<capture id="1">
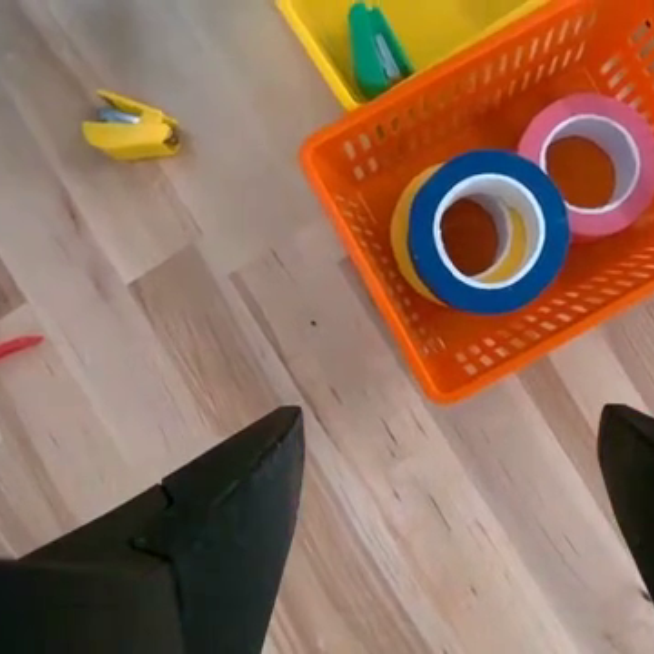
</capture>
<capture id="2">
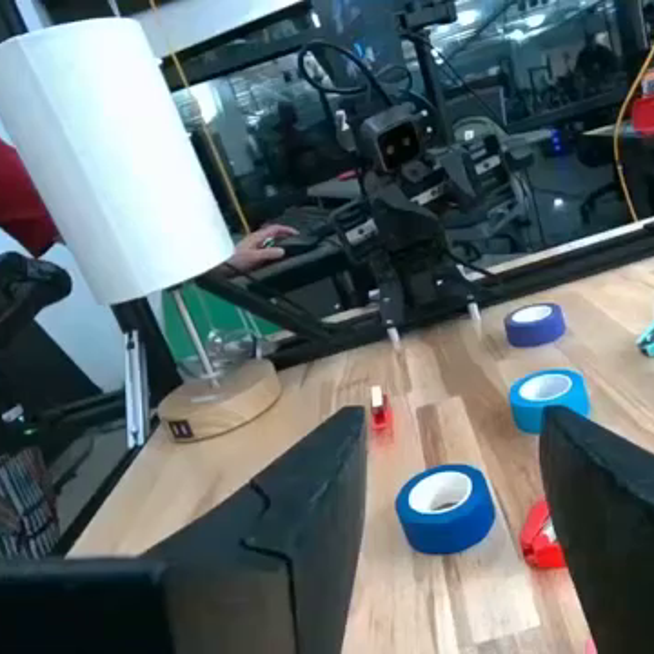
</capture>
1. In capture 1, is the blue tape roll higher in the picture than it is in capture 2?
Yes
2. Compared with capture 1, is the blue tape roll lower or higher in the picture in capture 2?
Lower
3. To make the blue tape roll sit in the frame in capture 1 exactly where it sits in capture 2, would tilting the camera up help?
Yes
